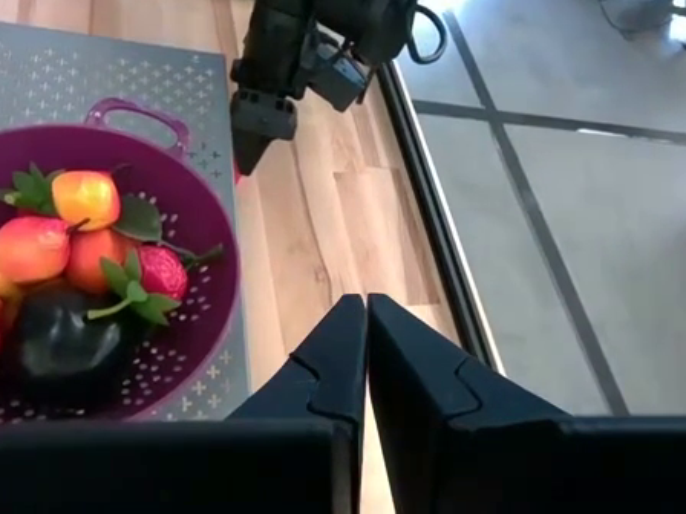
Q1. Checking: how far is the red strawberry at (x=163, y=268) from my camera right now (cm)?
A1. That's 22.3 centimetres.

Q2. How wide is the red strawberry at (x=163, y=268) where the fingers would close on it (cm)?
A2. Around 1.9 centimetres across.

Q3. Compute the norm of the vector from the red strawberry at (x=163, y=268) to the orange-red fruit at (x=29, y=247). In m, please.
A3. About 0.059 metres, straight-line.

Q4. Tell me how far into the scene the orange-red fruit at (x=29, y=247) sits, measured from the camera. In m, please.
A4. About 0.220 metres.

